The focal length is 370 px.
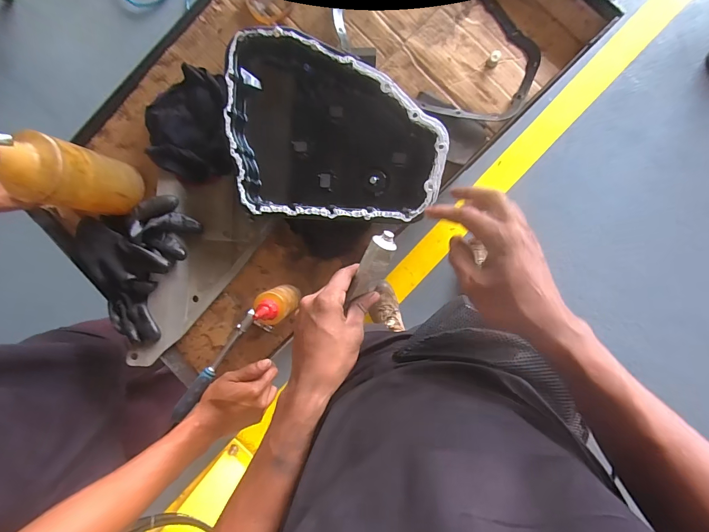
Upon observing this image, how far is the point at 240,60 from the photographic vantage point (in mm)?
531

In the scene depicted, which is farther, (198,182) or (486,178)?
(486,178)

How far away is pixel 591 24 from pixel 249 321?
0.649 m

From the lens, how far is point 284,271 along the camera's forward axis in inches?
22.64

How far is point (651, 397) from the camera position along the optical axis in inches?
11.87

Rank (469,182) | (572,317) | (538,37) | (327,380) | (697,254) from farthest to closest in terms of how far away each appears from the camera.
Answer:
(697,254) → (469,182) → (538,37) → (327,380) → (572,317)

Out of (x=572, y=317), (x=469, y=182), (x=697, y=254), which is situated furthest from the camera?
(x=697, y=254)

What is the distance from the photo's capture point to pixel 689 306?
4.901 ft

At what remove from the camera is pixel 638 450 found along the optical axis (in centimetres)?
30.1

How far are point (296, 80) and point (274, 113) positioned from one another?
5.9 cm

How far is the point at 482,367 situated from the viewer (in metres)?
0.387

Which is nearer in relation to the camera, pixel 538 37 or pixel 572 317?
pixel 572 317

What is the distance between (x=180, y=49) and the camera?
1.906ft

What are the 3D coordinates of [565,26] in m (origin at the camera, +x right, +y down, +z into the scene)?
(0.303, -0.344, 0.525)

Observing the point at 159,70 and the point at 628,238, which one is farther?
the point at 628,238

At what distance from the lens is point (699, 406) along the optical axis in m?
1.540

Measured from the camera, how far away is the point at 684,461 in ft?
0.915

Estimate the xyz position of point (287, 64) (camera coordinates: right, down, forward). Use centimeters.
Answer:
(-10.1, -30.2, 54.8)

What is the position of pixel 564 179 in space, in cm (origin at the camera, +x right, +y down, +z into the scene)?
(82.5, -33.9, 143.8)

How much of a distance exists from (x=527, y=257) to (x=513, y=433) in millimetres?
148

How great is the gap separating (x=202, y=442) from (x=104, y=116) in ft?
1.718

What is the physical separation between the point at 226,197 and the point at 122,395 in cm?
40.2

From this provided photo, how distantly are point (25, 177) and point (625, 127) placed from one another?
1707mm
